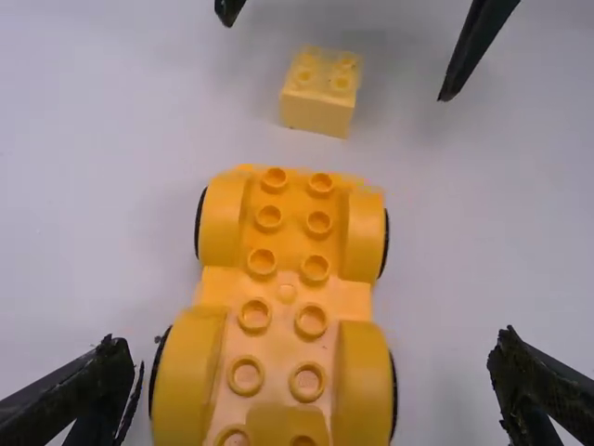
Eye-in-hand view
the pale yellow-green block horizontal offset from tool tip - 0.5cm to the right.
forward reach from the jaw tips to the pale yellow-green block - 9.6cm.
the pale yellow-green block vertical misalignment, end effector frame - 5.5cm up.
